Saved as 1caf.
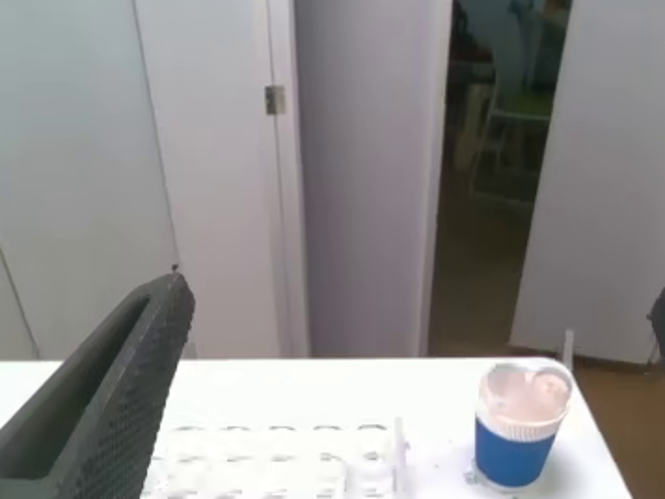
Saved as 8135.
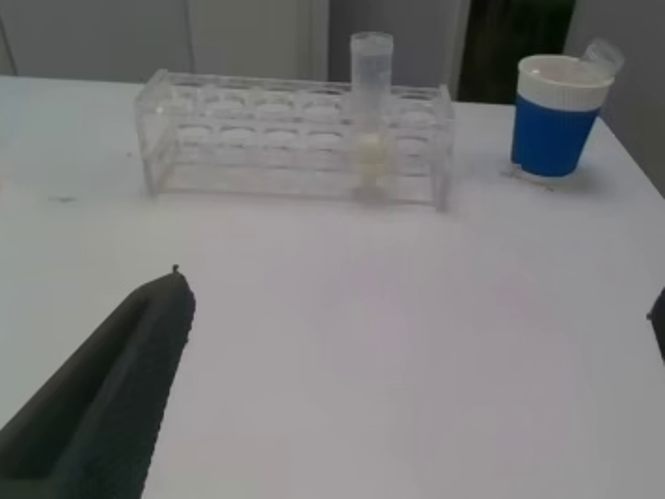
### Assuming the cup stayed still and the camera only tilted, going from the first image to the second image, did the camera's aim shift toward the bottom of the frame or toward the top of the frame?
toward the bottom of the frame

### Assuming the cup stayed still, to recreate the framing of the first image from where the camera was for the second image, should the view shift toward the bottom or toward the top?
toward the top

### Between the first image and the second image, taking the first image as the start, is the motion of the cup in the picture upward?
yes

